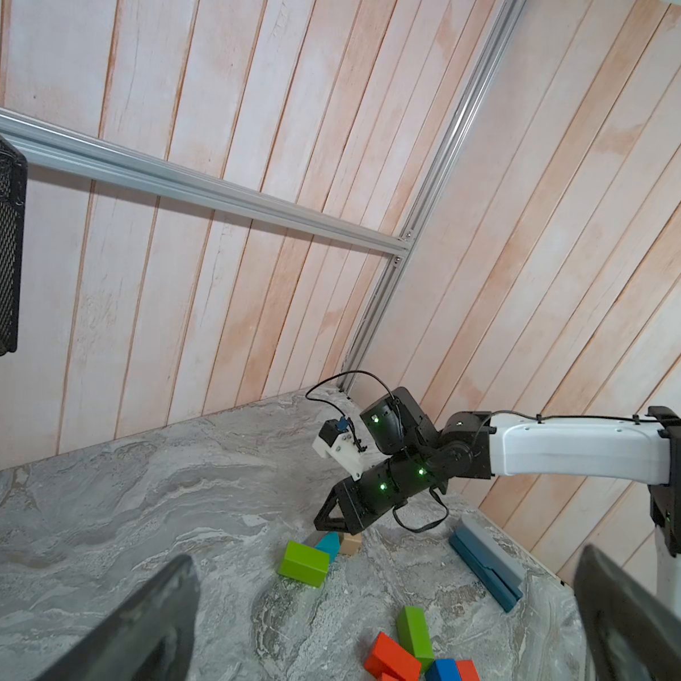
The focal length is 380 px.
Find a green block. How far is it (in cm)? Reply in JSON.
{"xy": [307, 561], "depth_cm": 49.8}
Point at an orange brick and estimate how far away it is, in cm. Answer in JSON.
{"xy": [390, 660], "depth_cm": 44.1}
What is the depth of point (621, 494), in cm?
76.4
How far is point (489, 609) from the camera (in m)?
0.61
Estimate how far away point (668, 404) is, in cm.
71.6
